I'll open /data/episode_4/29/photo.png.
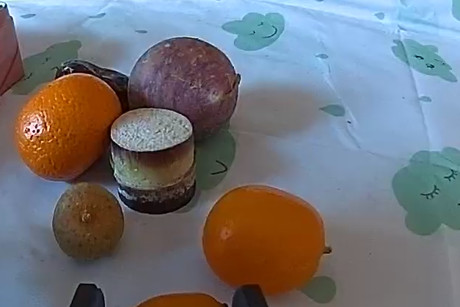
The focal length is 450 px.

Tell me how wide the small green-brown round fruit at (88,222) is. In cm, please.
roughly 2.5 cm

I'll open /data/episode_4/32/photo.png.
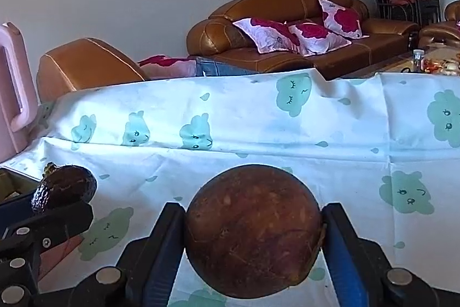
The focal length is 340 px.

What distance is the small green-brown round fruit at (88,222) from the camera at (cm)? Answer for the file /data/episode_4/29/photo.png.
roughly 14.9 cm

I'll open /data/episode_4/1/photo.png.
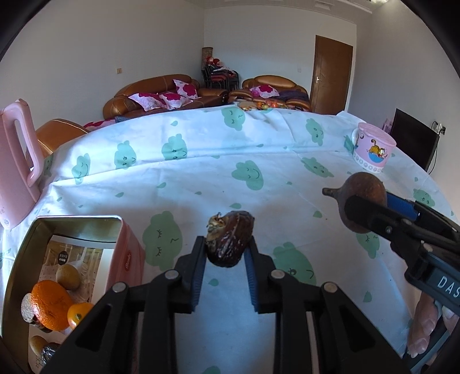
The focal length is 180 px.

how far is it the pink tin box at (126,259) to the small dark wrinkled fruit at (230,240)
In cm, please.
roughly 8.2 cm

